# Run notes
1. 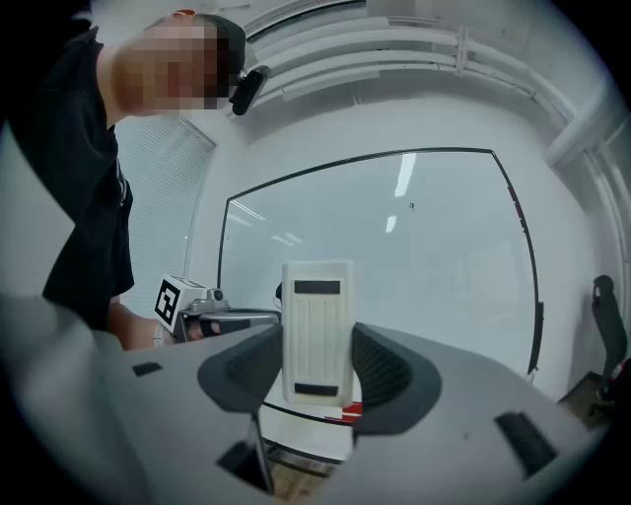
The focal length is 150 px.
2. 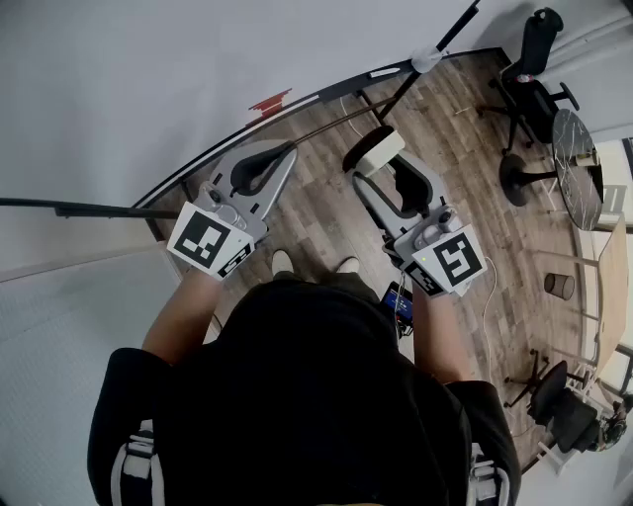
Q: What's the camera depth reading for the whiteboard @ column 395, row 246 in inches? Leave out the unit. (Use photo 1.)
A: 15.3
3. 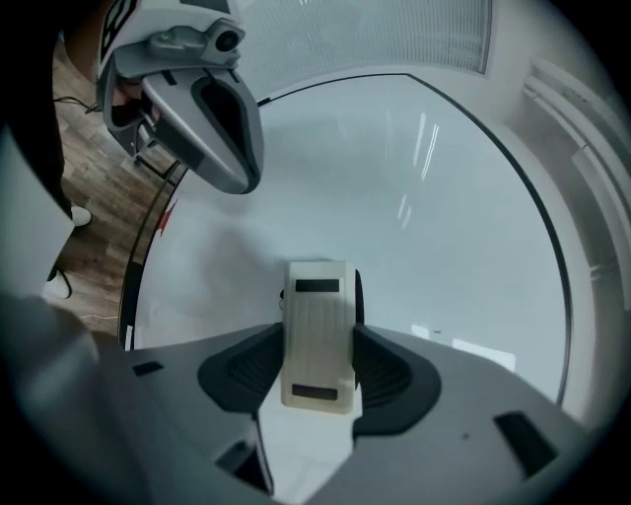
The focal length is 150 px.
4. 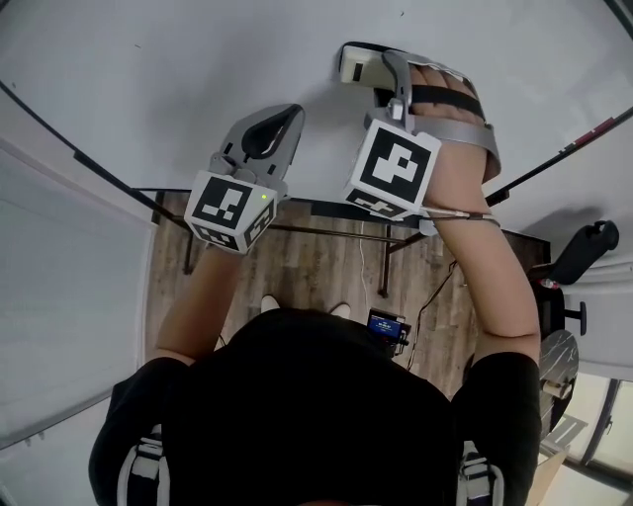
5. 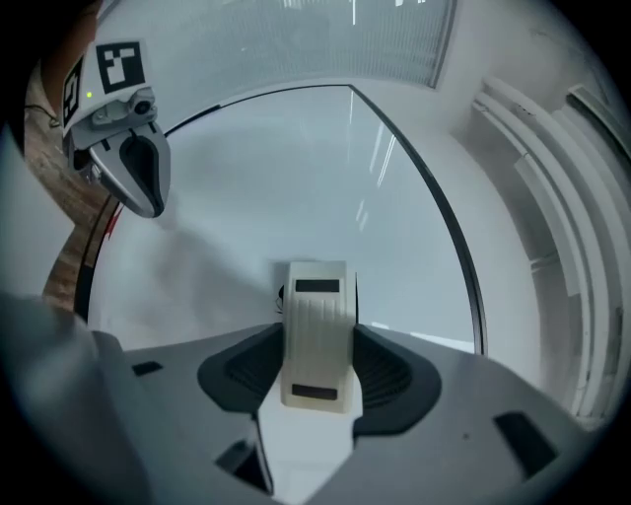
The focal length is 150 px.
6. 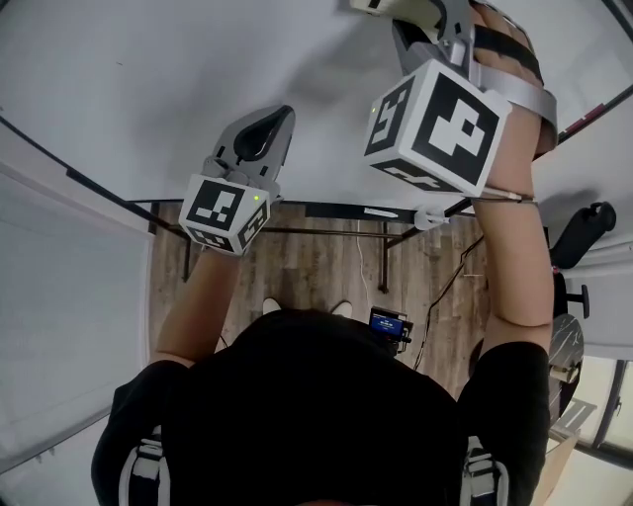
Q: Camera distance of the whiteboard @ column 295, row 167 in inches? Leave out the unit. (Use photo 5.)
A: 8.3
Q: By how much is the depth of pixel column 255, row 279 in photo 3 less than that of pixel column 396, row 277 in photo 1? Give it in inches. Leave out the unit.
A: 8.2
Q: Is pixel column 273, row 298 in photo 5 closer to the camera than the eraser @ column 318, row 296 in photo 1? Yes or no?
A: no
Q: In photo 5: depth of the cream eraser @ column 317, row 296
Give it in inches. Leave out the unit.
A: 3.9
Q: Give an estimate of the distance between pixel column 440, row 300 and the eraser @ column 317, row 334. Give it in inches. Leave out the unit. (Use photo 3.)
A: 4.1
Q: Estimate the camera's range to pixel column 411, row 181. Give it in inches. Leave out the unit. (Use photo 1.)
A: 15.9
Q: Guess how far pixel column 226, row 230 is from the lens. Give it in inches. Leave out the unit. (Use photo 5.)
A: 6.8
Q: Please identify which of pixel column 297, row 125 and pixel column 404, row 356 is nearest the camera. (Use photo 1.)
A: pixel column 404, row 356
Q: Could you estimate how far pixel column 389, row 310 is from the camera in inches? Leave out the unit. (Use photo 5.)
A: 5.1
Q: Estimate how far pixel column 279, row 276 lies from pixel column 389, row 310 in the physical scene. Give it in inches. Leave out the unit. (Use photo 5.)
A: 4.5
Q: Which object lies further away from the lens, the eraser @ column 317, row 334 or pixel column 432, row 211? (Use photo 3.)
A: pixel column 432, row 211
